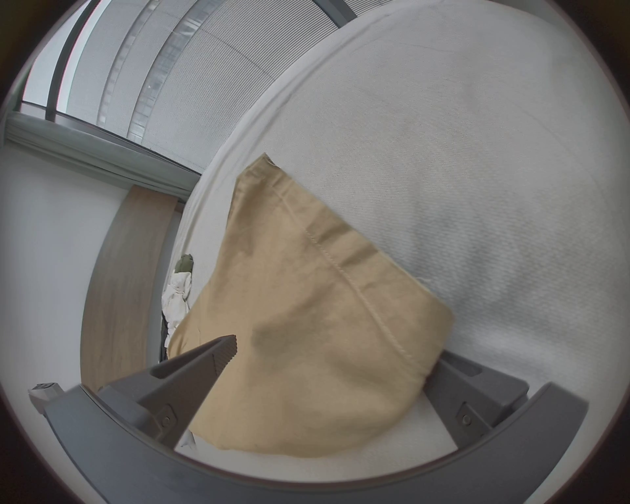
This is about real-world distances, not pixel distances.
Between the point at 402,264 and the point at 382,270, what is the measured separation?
1.1cm

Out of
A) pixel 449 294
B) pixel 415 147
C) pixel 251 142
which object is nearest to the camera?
pixel 449 294

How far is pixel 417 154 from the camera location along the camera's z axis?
0.286 ft

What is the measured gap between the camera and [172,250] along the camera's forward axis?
34.61 inches

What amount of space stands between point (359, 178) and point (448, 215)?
0.06m

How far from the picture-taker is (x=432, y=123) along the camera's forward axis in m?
0.08

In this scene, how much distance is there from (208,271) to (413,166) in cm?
34.5

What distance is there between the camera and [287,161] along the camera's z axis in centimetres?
19.2

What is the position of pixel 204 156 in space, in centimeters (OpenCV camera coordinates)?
(-77.4, -67.7, 97.0)

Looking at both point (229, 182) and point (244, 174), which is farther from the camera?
point (229, 182)

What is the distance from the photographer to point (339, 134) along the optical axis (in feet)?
0.47

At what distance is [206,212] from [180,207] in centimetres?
103.4

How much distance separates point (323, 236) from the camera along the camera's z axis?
0.11 m

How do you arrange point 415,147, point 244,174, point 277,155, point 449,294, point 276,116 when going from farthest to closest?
point 276,116, point 277,155, point 244,174, point 415,147, point 449,294

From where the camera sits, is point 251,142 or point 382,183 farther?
point 251,142

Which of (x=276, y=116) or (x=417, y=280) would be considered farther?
(x=276, y=116)

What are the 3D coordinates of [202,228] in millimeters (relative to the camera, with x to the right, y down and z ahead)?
(-304, -66, 413)

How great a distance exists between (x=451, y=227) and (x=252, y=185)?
6.44 inches

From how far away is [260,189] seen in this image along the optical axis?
157mm

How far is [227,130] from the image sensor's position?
868 millimetres

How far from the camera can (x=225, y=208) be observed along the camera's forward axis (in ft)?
1.01

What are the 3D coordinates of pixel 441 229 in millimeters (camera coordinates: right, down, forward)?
(62, -12, 71)

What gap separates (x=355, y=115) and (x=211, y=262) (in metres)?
0.32
